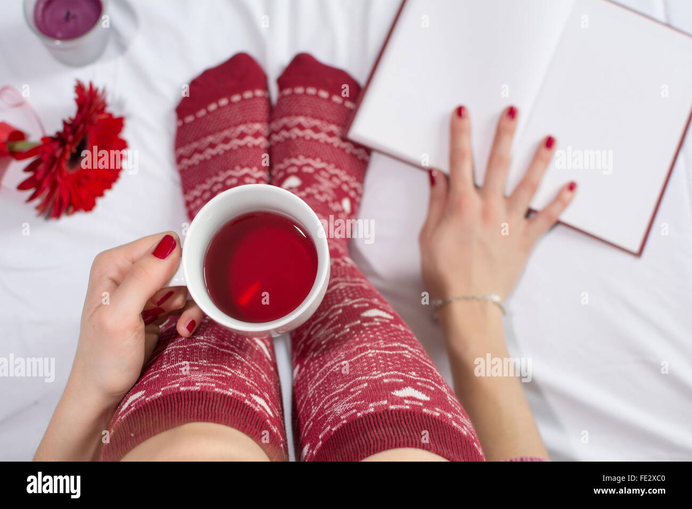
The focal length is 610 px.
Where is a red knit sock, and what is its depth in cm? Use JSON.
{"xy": [353, 317], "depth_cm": 48.8}
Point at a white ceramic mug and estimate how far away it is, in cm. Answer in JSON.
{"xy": [223, 216], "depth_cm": 39.7}
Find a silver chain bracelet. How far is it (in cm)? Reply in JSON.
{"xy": [467, 297], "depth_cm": 56.8}
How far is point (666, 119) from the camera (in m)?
0.556
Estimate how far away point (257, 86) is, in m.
0.601
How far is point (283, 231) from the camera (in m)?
0.413
